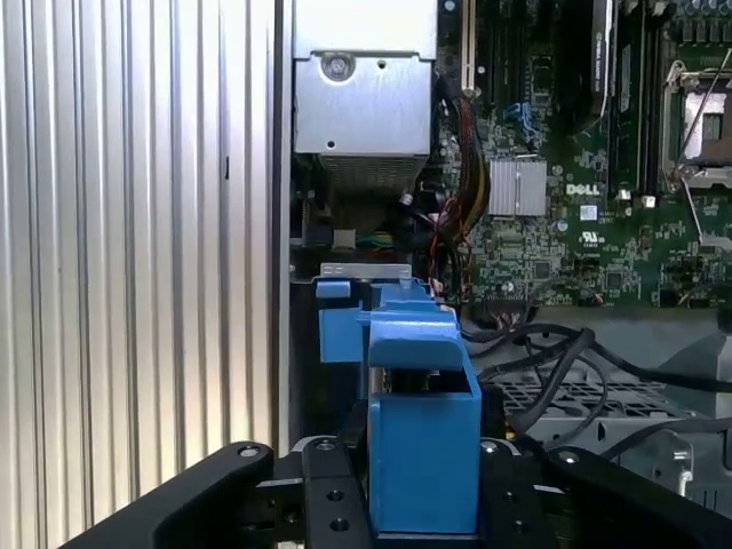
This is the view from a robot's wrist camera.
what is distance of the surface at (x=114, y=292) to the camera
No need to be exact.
364 mm
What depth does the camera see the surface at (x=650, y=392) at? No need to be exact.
330 mm
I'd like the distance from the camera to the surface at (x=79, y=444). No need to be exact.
368 mm
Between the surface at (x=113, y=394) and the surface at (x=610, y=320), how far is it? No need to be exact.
411 mm
